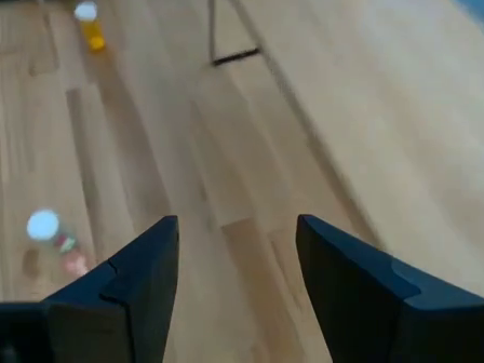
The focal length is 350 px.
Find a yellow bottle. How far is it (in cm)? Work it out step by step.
Position in the image: (86, 10)
Endpoints: (83, 1), (96, 50)
Span in the image = sqrt((96 - 83)^2 + (50 - 1)^2) = 51 px
Real span: about 6.6 cm
Distance = focal length * real span / span in the image = 350 * 6.6 / 51 = 45.3 cm
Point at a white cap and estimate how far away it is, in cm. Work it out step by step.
Position in the image: (43, 222)
Endpoints: (27, 225), (58, 225)
Span in the image = 58 - 27 = 31 px
Real span: about 2.8 cm
Distance = focal length * real span / span in the image = 350 * 2.8 / 31 = 31.6 cm
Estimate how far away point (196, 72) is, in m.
0.485
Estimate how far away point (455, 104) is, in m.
0.272
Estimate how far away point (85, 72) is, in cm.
48.6
